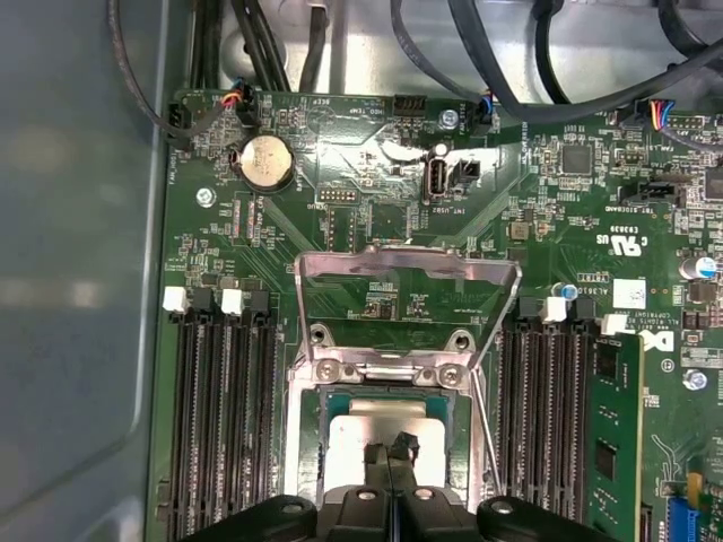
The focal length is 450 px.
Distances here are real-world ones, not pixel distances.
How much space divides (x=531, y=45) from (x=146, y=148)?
0.543 feet

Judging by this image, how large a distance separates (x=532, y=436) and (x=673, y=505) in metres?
0.061

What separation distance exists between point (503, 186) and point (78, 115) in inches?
5.77

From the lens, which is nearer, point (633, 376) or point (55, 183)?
point (55, 183)

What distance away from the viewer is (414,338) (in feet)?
0.574

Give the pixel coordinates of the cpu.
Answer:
[351, 427]

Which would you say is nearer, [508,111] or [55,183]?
[55,183]

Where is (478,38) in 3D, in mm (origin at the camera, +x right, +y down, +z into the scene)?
(34, -69, 129)

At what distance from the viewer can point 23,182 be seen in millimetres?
105

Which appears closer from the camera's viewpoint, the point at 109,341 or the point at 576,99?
the point at 109,341

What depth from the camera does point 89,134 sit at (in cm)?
13.0

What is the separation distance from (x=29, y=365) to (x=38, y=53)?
0.251ft

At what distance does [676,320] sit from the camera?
0.176m

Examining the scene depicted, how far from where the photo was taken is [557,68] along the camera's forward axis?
0.634 ft

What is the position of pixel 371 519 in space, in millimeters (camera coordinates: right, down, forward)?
(2, 51, 93)

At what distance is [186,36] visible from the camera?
190 mm

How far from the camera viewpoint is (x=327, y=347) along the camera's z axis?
0.172 metres

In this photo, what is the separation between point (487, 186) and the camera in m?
0.178
